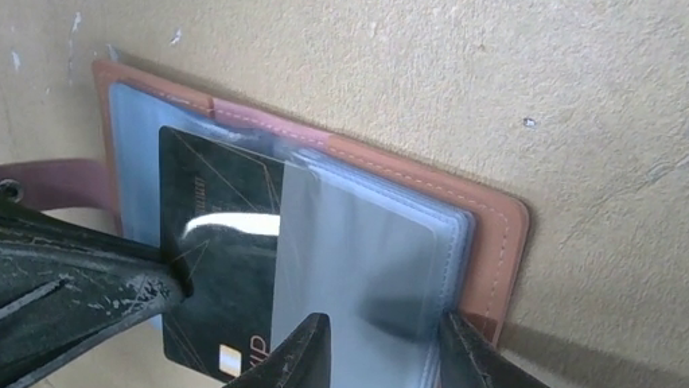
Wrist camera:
Operator: Along the approach direction, how far must the gripper still advance to reach the black credit card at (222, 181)?
[A] 11.4 cm [B] 2.9 cm [C] 7.2 cm [D] 4.6 cm
Robot: D
Operator: how far sideways is the black credit card from the tool tip
[A] left by 4.8 cm [B] right by 4.8 cm
Robot: A
